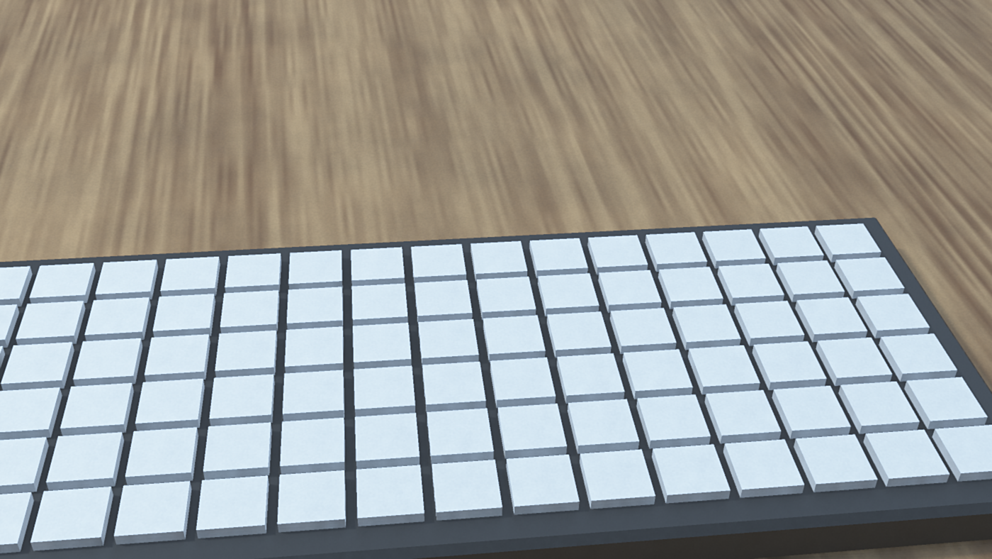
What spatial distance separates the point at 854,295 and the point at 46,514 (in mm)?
236

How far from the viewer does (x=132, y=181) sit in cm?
42.9

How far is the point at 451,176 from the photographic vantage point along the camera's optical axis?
43.6 centimetres

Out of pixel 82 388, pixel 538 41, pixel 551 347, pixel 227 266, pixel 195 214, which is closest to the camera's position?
pixel 82 388

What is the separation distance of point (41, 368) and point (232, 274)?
6.3 centimetres

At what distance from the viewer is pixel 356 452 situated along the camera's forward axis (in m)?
0.297

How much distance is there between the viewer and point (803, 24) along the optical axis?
548 mm

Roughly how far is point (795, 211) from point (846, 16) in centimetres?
17.8

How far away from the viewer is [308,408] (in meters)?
0.310

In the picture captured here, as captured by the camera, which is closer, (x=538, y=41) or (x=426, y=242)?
(x=426, y=242)

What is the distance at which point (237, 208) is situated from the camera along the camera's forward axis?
41.6cm

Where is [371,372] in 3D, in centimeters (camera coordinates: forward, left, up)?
(32.2, 3.4, -2.6)

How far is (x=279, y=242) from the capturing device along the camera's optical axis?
40.0 cm

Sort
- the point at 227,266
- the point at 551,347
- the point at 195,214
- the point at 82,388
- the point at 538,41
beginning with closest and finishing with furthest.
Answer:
the point at 82,388 < the point at 551,347 < the point at 227,266 < the point at 195,214 < the point at 538,41

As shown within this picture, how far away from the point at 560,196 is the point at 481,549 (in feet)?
0.583

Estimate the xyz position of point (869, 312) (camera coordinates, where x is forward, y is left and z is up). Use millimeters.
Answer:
(347, -111, -10)

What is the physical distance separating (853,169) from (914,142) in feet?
0.119

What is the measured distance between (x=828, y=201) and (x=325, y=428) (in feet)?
0.713

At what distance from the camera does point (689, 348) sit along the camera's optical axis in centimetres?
33.7

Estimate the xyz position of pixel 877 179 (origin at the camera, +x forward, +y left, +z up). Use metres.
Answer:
(0.439, -0.144, 0.037)

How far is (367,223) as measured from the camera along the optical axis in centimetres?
41.0

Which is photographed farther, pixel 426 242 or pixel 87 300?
pixel 426 242

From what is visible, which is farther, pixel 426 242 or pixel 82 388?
pixel 426 242
